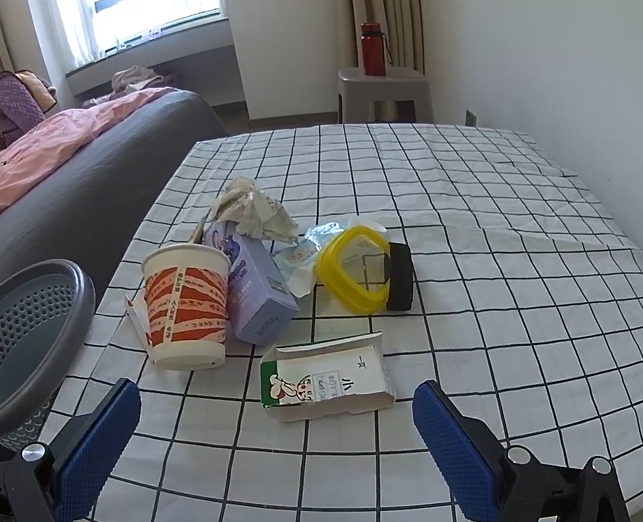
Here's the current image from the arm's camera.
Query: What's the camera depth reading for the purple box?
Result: Roughly 25.1 cm from the viewpoint.
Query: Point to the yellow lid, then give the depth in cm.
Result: column 350, row 281, 26.7 cm
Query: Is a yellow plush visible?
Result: No.
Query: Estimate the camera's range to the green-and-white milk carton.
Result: I'd say 20.6 cm.
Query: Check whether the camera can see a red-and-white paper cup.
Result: Yes.
